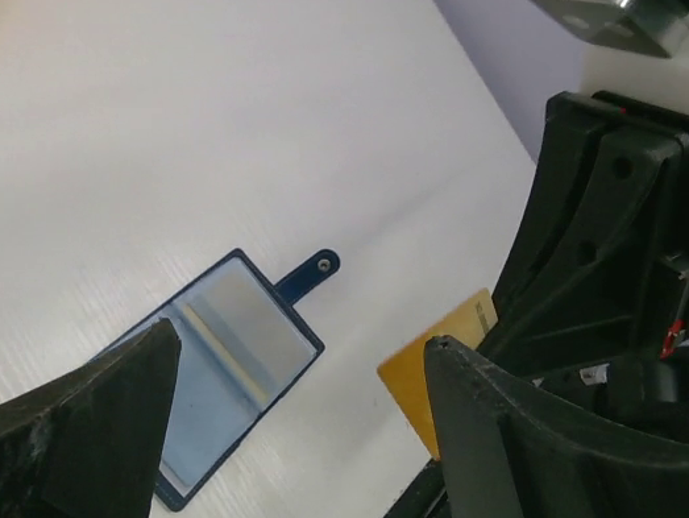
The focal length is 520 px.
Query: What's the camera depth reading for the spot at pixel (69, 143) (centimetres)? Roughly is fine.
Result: From the look of it, the spot at pixel (69, 143) is 34 centimeters from the camera.
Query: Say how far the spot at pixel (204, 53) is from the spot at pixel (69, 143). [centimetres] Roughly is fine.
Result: The 3D distance between the spot at pixel (204, 53) and the spot at pixel (69, 143) comes to 16 centimeters.
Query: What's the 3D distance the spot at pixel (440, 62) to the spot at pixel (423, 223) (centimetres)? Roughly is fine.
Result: The 3D distance between the spot at pixel (440, 62) and the spot at pixel (423, 223) comes to 26 centimeters.
